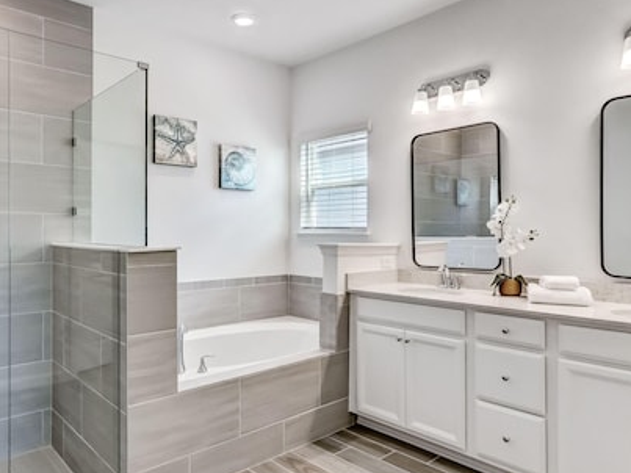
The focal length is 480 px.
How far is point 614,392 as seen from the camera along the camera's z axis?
2.02 m

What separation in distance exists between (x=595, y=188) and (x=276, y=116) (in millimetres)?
2404

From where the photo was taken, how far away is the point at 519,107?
2.87 meters

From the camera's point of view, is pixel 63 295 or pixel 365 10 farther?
pixel 365 10

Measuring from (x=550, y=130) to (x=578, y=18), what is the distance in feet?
1.88

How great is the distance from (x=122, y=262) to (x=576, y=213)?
2287mm

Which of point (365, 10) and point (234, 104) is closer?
point (365, 10)

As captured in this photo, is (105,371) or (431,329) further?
(431,329)

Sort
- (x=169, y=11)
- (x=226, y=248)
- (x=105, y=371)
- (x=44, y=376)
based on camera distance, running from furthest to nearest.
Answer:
1. (x=226, y=248)
2. (x=169, y=11)
3. (x=44, y=376)
4. (x=105, y=371)

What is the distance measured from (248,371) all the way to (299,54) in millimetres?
2569

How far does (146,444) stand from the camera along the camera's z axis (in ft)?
6.63

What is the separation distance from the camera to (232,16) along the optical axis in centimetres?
314

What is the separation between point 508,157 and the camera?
2.92 metres

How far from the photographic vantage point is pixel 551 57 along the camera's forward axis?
2.74 meters

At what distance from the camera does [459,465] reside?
254 centimetres

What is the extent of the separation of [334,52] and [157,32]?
1.36 meters

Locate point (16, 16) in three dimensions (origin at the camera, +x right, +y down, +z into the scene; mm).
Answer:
(-1701, -1248, 2617)

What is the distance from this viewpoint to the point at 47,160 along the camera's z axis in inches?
102

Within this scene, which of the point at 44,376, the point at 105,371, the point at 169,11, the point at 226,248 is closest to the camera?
the point at 105,371

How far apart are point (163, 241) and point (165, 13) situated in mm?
1500

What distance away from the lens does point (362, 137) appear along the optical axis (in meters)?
3.68

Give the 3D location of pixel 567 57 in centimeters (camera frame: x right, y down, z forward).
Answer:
(131, -94, 269)

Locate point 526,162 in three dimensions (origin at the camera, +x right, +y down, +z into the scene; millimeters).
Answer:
(1175, -415, 2838)
